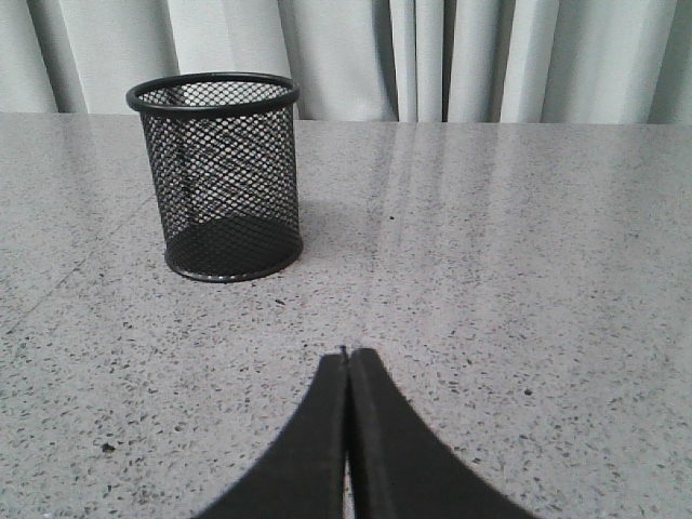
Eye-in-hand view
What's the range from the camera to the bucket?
265 millimeters

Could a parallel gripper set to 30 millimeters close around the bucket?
no

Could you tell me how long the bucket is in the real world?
127 millimeters

